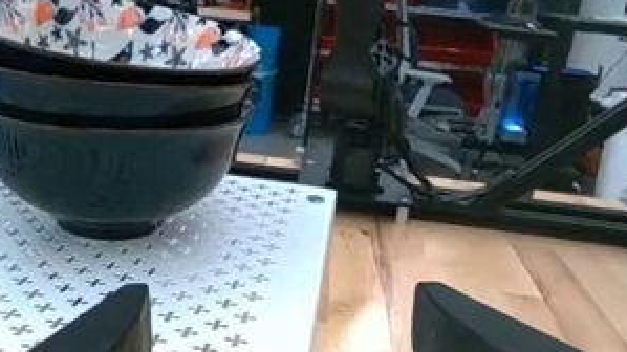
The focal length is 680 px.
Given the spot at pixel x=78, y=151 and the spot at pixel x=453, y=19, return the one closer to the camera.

That's the spot at pixel x=78, y=151.

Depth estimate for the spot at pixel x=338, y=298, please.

About 22.0 inches.

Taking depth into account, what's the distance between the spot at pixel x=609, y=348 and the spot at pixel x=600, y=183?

It's about 152.4 inches.

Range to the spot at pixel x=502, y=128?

The spot at pixel x=502, y=128 sits about 178.8 inches away.

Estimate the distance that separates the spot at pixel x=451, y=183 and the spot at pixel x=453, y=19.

Roughly 158.5 inches.

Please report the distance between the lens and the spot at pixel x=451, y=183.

34.5 inches or so.

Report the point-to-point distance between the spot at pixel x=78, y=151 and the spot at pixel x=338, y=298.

About 14.2 inches.

